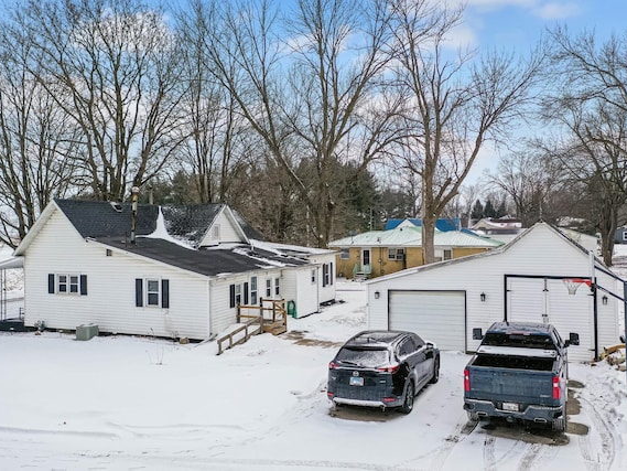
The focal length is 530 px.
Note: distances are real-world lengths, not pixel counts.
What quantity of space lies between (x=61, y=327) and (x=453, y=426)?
18678mm

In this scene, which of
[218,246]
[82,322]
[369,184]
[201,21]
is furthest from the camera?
[369,184]

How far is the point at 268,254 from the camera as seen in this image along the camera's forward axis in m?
29.1

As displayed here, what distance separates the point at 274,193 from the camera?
48.5 m

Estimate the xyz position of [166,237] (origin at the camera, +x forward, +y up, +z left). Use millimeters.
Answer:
(26853, -112, 7375)

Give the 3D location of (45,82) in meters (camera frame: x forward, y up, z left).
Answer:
(30.54, 8.74, 15.27)

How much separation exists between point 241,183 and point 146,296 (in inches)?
1005

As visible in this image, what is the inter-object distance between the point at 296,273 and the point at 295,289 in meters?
0.83

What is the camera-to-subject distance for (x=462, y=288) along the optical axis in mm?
17519

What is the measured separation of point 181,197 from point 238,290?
3418 centimetres

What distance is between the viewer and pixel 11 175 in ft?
99.8

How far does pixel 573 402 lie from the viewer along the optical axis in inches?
471

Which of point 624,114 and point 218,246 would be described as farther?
point 624,114

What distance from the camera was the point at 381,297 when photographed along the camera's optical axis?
60.7ft

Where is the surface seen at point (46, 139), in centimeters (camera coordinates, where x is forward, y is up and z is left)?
(3109, 557, 1548)

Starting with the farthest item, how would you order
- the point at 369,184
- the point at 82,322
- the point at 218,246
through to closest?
the point at 369,184
the point at 218,246
the point at 82,322

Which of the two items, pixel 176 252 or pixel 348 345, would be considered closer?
pixel 348 345

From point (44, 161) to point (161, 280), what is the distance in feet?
50.1

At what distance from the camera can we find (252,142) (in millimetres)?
43176

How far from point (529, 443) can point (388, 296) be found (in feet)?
29.9

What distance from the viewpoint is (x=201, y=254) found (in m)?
24.5

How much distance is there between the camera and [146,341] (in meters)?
20.8

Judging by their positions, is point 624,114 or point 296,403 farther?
point 624,114
